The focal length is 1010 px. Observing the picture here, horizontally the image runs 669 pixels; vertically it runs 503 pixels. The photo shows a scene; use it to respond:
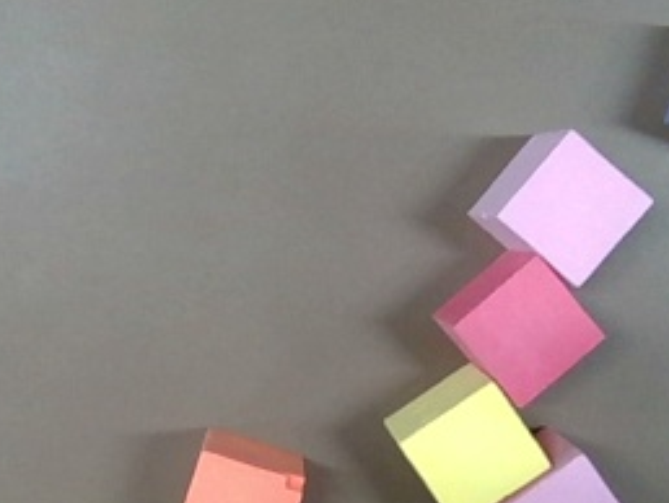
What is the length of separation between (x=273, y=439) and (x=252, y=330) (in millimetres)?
68

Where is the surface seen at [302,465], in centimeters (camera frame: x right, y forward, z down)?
(-2.0, 58.4, 12.6)

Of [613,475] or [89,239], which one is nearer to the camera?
[89,239]

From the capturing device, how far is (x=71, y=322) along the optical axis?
58.7 cm

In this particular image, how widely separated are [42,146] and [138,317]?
0.12 metres

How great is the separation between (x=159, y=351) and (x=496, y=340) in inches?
7.70

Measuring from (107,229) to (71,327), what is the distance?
63mm

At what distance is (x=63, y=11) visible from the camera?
578 mm

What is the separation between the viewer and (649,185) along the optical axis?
620mm

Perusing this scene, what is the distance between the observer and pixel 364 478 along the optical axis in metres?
0.61

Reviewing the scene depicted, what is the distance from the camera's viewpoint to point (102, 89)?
583 mm

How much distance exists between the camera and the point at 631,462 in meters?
0.63

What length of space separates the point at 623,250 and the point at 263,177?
218mm

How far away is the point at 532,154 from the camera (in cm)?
57.9

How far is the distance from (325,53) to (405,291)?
0.15 metres

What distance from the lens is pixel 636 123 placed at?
24.30 inches

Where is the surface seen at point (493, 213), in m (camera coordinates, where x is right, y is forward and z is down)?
(0.084, 0.558, -0.019)

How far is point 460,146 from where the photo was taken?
607mm

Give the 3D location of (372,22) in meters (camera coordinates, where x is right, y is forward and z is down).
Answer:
(0.020, 0.598, -0.132)

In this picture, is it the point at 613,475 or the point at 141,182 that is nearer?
the point at 141,182
